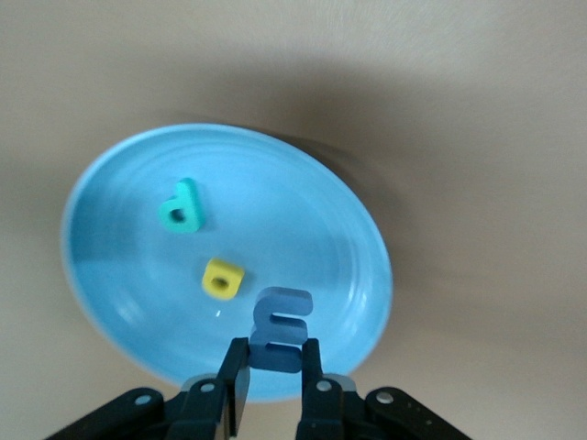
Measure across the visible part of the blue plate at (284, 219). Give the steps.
Actual size ≈ 18.8 cm
Edge pixels: (64, 262), (382, 241)
Size in pixels = sqrt((382 - 64)^2 + (262 - 241)^2) = 319 px
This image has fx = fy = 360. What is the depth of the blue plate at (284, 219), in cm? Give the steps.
Depth = focal length * actual size / size in pixels = 360 * 18.8 / 319 = 21.2 cm
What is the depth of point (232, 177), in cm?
19.9
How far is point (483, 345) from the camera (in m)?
0.24
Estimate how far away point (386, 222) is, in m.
0.21
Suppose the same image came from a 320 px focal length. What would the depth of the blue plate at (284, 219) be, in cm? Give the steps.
Depth = focal length * actual size / size in pixels = 320 * 18.8 / 319 = 18.9 cm
